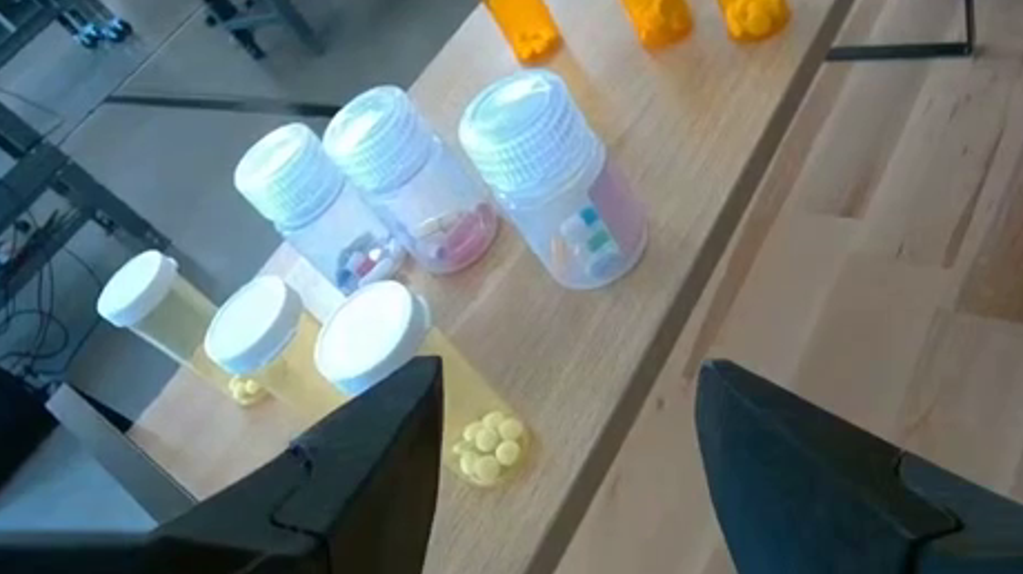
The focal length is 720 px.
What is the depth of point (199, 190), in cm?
291.8
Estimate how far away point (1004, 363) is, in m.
0.289
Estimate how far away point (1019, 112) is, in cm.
36.1
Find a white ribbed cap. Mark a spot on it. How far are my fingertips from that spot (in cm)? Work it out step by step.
Where the fingertips would meet: pixel (585, 395), depth ≈ 11.0 cm
White ribbed cap: pixel (287, 181), depth ≈ 24.1 cm
Ahead = object depth - fingertip depth = 24.1 - 11.0 = 13.1 cm
Right of the fingertips ≈ -8.7 cm
Down from the fingertips ≈ -4.8 cm
Straight-line distance = sqrt(ahead^2 + right^2 + down^2) = sqrt(13.1^2 + (-8.7)^2 + (-4.8)^2) = 16.4 cm
